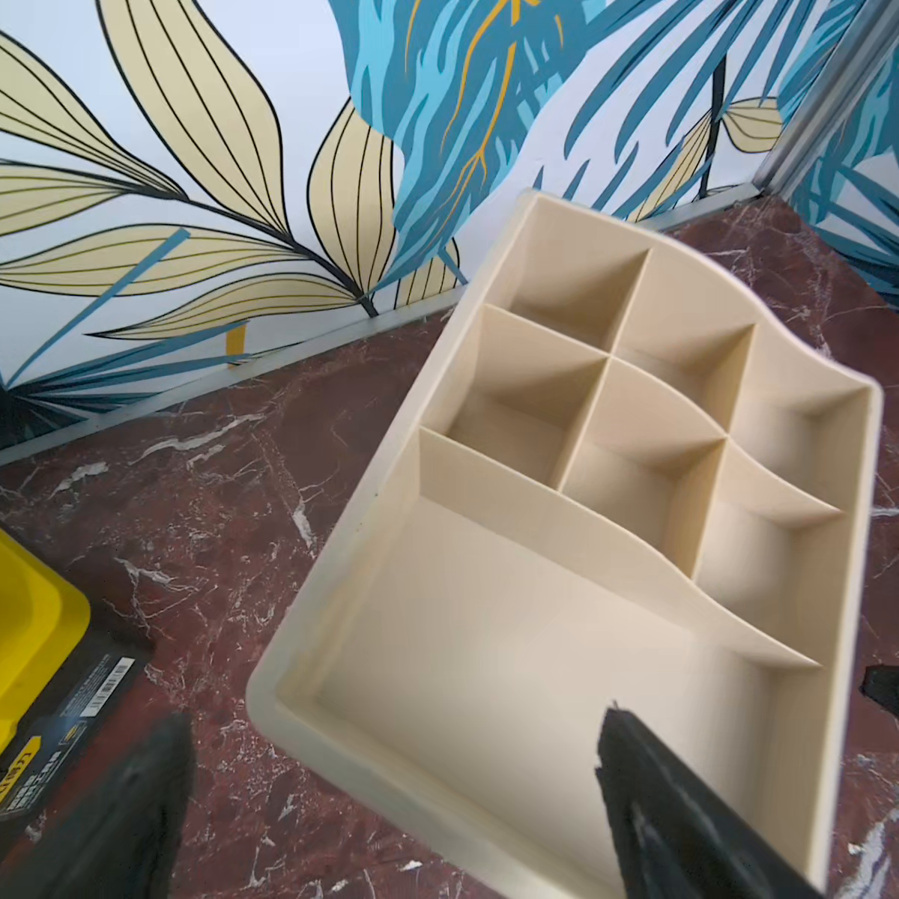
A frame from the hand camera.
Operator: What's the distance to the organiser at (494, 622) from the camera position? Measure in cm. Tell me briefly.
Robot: The camera is 17.9 centimeters from the organiser at (494, 622).
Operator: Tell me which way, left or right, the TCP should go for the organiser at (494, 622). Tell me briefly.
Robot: Easy: right.
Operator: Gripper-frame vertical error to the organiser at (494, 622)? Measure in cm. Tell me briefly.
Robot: You'd move 4.5 centimeters down.
